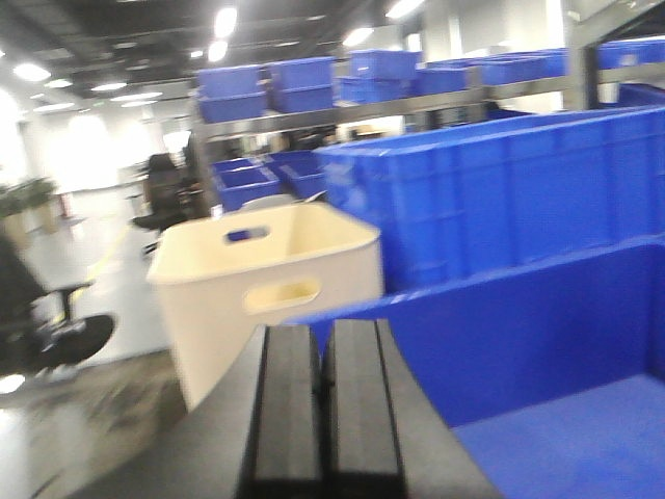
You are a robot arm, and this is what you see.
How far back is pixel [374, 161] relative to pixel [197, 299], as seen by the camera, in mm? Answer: 94 millimetres
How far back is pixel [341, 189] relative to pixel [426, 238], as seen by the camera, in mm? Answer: 157 millimetres
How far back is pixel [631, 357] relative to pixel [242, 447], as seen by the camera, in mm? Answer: 549 millimetres
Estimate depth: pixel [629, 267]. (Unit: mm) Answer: 608 millimetres
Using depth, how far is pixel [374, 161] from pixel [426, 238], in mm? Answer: 107 millimetres
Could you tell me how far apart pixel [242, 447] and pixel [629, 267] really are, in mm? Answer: 654 millimetres
